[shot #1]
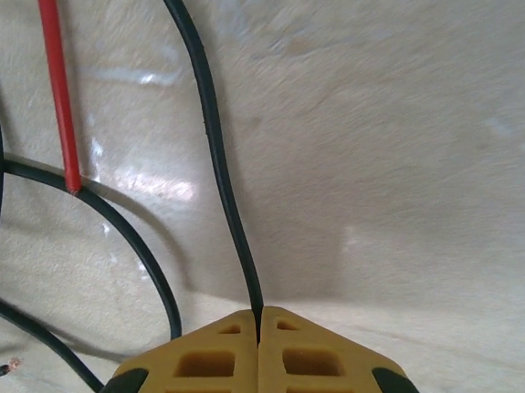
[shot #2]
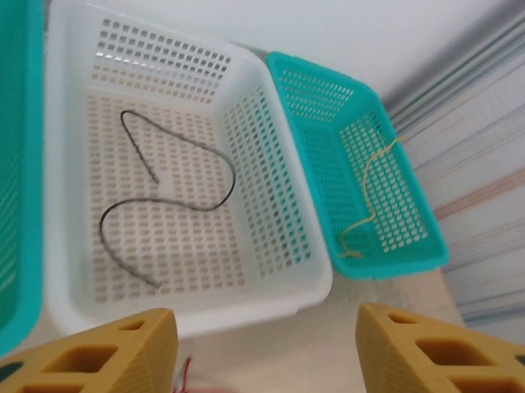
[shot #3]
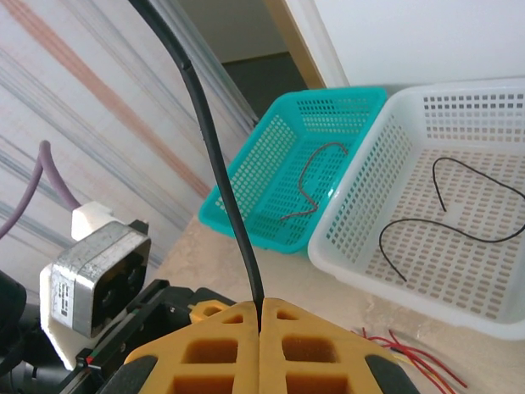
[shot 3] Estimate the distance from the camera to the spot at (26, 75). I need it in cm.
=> ~60.3 centimeters
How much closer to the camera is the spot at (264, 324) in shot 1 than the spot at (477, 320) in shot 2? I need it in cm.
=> 61.8 centimeters
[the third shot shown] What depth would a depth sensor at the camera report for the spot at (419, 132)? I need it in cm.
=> ~58.5 centimeters
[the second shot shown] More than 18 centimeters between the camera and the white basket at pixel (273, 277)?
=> Yes
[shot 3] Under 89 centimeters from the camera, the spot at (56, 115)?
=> Yes
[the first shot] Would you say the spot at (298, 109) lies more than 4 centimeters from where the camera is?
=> Yes
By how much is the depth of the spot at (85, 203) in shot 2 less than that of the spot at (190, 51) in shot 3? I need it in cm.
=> 44.9 centimeters
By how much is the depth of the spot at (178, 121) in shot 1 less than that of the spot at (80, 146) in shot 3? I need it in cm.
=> 60.3 centimeters
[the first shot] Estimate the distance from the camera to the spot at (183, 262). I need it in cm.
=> ~9.9 centimeters
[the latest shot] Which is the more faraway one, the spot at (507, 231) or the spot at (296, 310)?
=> The spot at (507, 231)
